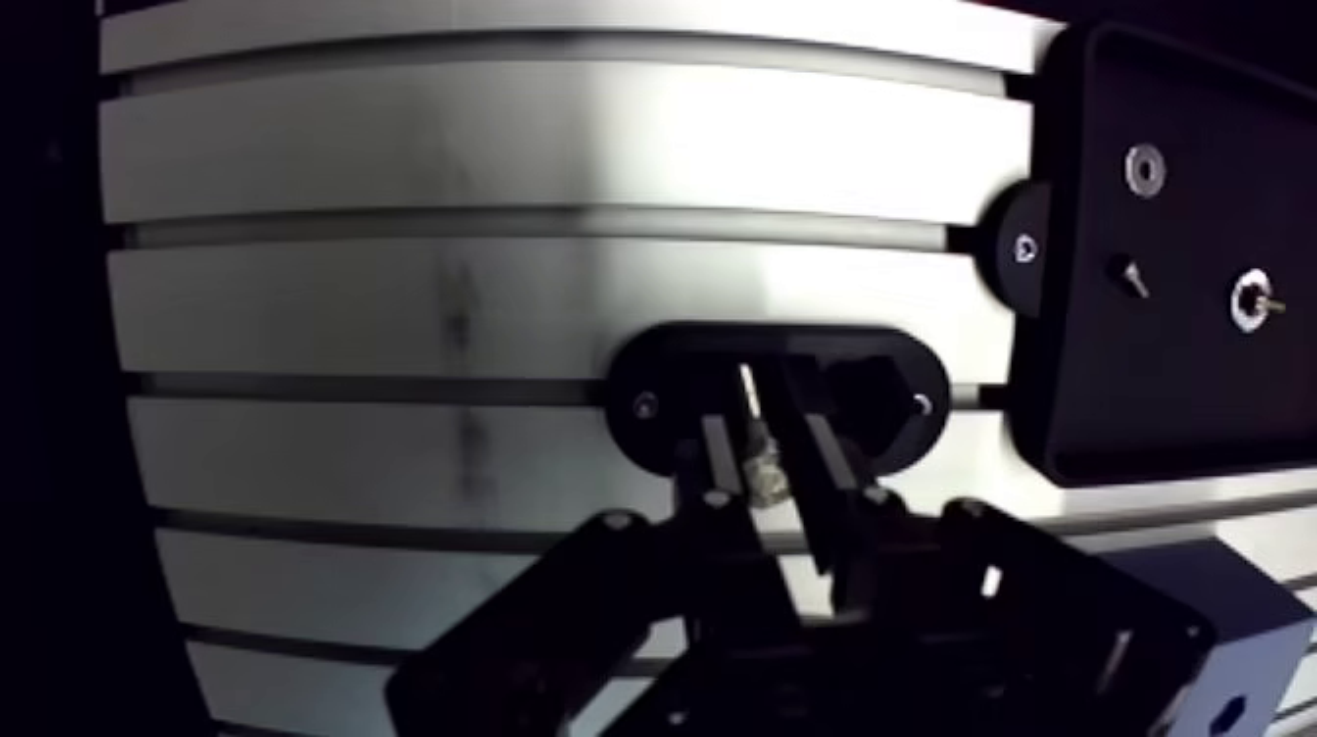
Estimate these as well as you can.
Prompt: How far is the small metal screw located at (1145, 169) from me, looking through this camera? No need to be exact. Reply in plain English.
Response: Relative to the camera, the small metal screw located at (1145, 169) sits at a depth of 200 mm.

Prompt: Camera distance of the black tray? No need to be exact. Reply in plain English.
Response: The distance from the camera to the black tray comes out to 199 mm.

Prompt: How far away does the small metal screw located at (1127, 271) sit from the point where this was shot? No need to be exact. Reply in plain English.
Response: From the lens, the small metal screw located at (1127, 271) is about 201 mm away.

